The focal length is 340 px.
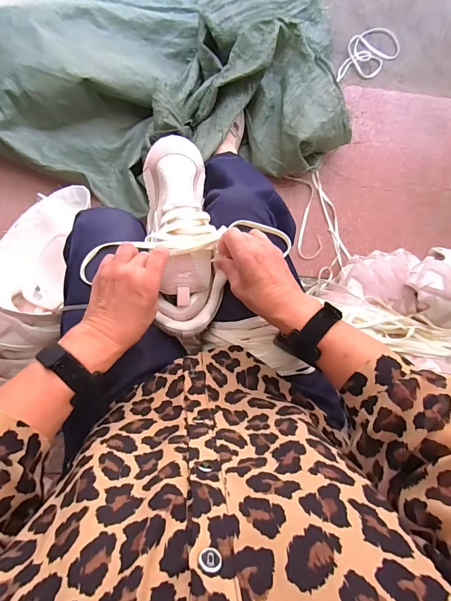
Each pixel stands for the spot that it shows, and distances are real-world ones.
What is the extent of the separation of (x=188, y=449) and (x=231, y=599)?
0.124 m

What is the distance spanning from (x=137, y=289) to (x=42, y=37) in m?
0.663

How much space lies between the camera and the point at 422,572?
0.177 metres

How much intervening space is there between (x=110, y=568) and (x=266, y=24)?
0.903m

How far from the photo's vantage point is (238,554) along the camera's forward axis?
180 millimetres

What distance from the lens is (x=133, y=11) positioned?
0.752 m

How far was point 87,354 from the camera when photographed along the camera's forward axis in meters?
0.317

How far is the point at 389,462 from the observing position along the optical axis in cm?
28.0

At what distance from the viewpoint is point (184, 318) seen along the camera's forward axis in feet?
1.504

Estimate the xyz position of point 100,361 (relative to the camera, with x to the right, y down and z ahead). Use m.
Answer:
(-0.118, 0.058, 0.322)

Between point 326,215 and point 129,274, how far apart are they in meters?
0.686

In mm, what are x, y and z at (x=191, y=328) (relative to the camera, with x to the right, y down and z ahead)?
(-44, 36, 443)

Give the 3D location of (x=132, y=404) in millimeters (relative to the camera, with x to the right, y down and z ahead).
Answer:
(-97, 109, 358)

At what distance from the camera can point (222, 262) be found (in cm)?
41.8

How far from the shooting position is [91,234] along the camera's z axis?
41.3 centimetres

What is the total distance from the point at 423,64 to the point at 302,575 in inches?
46.72

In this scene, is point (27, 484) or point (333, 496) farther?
point (27, 484)

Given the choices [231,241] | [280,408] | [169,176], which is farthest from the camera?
[169,176]

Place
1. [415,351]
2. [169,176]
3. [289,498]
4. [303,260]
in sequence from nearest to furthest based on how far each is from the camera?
[289,498] → [169,176] → [415,351] → [303,260]

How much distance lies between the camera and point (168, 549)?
7.37 inches

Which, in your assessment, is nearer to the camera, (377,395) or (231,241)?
(377,395)

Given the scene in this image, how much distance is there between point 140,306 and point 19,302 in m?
0.361

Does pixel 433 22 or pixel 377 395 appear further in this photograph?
pixel 433 22
